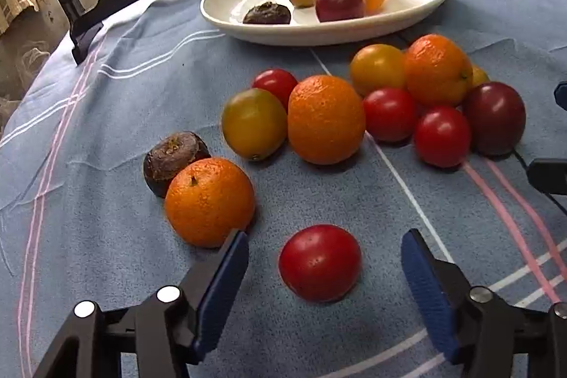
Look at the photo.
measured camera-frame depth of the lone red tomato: 10.3 cm.
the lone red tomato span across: 3.1 cm.
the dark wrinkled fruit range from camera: 15.1 cm.
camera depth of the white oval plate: 20.2 cm.
